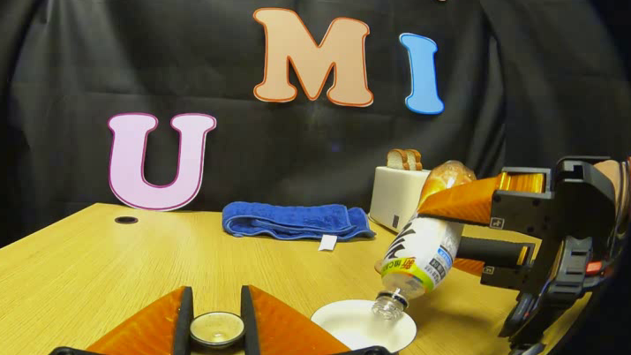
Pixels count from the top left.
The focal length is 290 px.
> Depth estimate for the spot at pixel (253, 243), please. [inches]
It's 20.9 in away.
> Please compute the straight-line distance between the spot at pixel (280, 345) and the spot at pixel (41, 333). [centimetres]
approx 23.2 cm
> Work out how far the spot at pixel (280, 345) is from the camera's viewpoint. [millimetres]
That's 94 mm.
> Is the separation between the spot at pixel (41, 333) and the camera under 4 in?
no
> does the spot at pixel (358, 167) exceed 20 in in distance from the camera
yes
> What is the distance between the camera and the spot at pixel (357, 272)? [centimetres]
It's roughly 44.1 cm from the lens.
